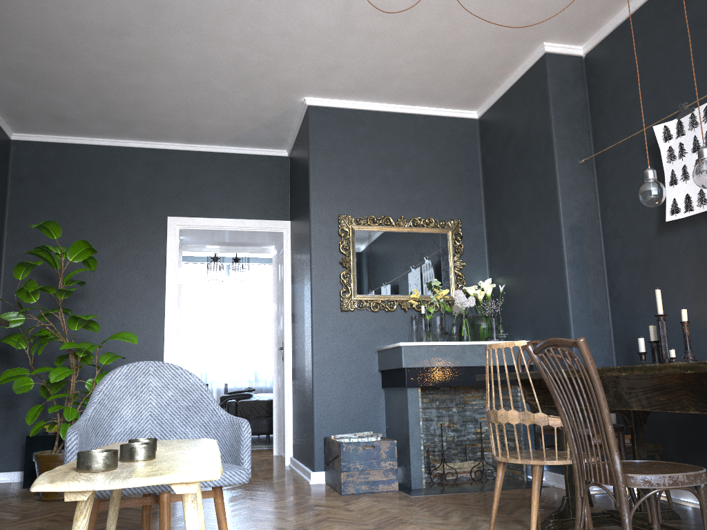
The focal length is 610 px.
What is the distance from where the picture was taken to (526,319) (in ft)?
14.7

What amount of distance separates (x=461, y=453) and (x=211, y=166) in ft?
11.3

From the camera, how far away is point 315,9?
3.81 meters

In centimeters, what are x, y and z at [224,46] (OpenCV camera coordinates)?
(-88, -156, 419)

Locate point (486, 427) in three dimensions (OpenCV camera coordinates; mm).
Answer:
(1040, 1196, 4792)

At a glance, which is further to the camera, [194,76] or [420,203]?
[420,203]

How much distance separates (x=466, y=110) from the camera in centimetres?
527

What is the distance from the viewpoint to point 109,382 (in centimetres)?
235

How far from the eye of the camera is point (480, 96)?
198 inches

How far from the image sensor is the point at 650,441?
3.65 meters

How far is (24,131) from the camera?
214 inches

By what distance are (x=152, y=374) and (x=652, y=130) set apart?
3.13 metres

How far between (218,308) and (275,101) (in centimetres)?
567

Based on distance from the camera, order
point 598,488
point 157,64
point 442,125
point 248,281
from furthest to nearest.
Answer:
point 248,281 > point 442,125 > point 157,64 > point 598,488

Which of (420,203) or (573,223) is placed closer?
(573,223)

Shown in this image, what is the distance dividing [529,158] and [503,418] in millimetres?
2506

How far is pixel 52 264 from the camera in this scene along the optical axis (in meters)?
4.39

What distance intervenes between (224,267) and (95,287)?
191 inches

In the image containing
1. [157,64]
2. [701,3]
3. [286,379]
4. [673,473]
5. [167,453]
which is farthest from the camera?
[286,379]

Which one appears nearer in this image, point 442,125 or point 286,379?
point 442,125

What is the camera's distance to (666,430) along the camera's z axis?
352 centimetres

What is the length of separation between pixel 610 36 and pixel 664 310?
6.12 feet

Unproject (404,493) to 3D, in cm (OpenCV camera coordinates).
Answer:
(33, 140, 391)
